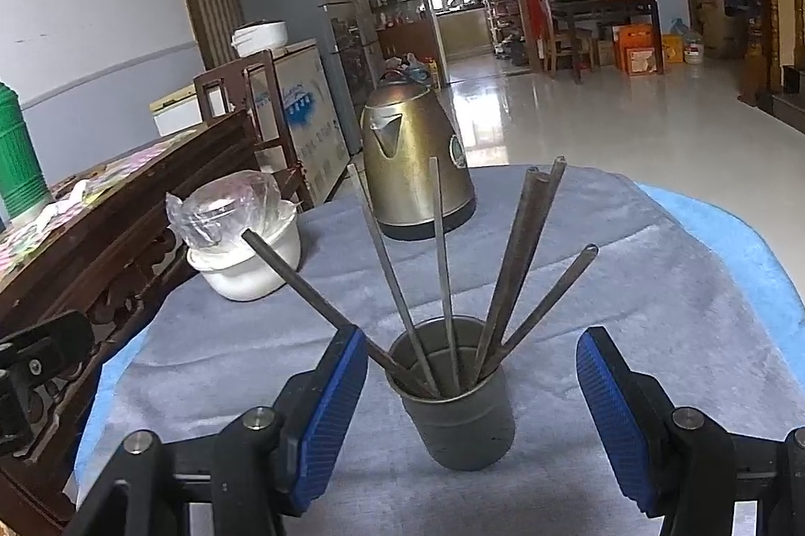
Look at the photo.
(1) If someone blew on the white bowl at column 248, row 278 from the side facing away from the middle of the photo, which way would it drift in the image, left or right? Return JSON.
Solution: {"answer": "right"}
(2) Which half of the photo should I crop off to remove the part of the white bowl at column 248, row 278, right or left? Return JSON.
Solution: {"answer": "left"}
